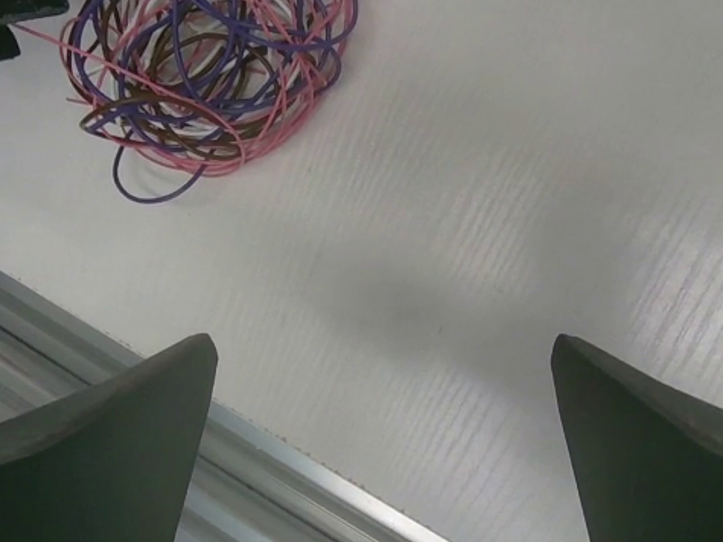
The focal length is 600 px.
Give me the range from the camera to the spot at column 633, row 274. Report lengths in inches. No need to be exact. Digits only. 8
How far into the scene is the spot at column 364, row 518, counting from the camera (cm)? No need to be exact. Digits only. 24
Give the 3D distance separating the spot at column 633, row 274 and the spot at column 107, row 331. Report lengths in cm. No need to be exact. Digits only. 22
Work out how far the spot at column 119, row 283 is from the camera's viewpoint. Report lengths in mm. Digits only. 265
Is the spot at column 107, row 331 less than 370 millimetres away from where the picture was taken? Yep
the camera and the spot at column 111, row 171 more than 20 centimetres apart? Yep
